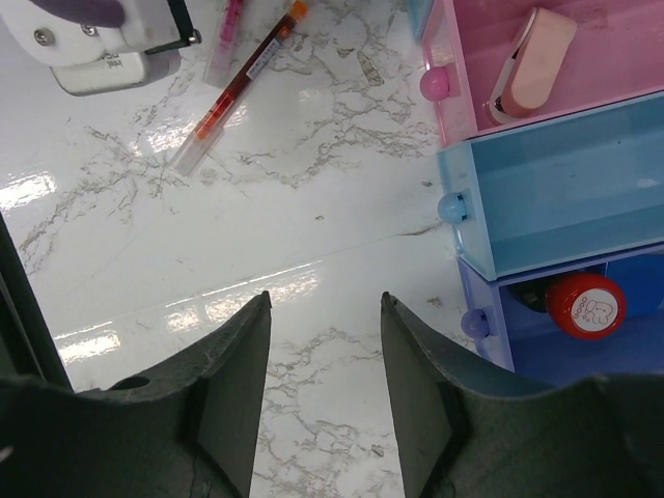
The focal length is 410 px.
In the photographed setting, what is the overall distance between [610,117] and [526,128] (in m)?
0.105

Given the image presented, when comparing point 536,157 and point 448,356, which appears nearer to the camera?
point 448,356

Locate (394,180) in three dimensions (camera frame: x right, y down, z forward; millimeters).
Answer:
(45, -49, 283)

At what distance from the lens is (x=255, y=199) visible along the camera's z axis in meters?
0.293

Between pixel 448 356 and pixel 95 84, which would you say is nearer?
pixel 448 356

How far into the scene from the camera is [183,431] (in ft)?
0.199

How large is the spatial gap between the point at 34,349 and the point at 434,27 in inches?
14.92

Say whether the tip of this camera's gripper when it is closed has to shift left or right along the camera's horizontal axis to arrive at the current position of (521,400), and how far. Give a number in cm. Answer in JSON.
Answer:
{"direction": "right", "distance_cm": 2.2}

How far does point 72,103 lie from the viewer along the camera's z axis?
292 millimetres

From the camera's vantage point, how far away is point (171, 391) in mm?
66

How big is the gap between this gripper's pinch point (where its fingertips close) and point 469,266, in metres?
0.143

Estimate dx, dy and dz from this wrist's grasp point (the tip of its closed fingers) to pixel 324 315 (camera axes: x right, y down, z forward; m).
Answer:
(-0.003, 0.028, 0.154)

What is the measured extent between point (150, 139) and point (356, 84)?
152 mm

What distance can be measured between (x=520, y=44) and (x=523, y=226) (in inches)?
4.52

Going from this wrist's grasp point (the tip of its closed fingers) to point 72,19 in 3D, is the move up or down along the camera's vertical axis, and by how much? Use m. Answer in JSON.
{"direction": "up", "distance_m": 0.093}

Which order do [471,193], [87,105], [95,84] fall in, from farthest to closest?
[87,105], [471,193], [95,84]

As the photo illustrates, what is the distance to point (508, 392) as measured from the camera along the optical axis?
0.210ft

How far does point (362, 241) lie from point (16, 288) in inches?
11.00

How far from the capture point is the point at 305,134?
0.927 ft

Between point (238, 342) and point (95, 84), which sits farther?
point (95, 84)

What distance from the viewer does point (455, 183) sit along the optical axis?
0.828ft

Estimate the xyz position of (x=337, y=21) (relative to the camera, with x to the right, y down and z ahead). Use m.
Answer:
(0.005, -0.153, 0.269)

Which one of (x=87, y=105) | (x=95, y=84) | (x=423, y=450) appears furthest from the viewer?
(x=87, y=105)

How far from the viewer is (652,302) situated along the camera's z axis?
0.257 m

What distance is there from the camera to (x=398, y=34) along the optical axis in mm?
267

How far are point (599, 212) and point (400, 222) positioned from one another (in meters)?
0.133

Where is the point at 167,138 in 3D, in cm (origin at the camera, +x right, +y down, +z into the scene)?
(-11.7, -8.0, 29.1)
